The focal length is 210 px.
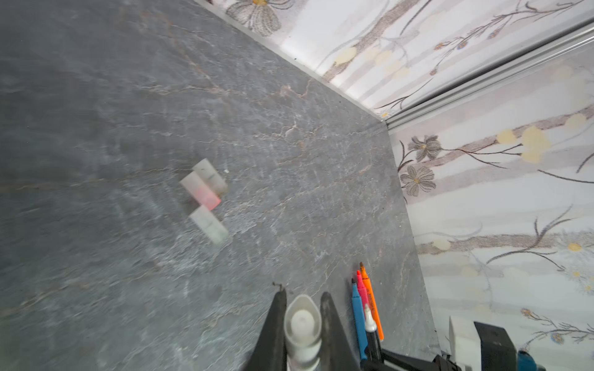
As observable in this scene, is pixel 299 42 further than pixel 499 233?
No

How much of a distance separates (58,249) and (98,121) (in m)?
0.09

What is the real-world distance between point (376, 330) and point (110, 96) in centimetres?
39.4

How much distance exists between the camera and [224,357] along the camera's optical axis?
7.02 inches

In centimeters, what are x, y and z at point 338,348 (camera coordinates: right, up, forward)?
(1.0, -4.4, 5.9)

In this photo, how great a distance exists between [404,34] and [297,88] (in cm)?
25.9

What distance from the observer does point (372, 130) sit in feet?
1.90

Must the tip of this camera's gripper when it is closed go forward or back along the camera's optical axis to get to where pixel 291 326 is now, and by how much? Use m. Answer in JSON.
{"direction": "back", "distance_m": 0.024}

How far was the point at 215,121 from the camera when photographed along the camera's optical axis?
227 mm

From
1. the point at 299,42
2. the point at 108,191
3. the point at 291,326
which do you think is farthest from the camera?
the point at 299,42

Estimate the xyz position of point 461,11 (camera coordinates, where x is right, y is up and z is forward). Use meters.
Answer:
(0.305, 0.307, 0.395)

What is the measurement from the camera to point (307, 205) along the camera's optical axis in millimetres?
305

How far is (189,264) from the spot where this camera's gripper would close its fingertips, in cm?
12.5

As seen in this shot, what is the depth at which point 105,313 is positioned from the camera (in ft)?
0.44

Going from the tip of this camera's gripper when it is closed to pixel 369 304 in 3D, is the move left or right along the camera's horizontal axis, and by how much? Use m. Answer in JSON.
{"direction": "right", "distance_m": 0.111}

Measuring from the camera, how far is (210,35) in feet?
0.81

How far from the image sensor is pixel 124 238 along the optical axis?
150mm

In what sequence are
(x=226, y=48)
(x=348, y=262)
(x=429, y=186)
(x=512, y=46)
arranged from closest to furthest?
(x=226, y=48), (x=348, y=262), (x=512, y=46), (x=429, y=186)

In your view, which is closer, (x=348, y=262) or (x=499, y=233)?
(x=348, y=262)

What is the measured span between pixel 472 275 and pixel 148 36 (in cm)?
85.2

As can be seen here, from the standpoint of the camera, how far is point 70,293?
0.13 m

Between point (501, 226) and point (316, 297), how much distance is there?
23.64 inches

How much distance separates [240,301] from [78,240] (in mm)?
130

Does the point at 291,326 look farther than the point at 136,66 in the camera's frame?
No

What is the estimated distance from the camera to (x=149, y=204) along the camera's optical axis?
0.17 metres

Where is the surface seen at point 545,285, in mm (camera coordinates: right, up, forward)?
(604, -236, 511)

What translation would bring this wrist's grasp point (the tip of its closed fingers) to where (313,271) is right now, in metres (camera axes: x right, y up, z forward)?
(0.016, -0.061, 0.187)
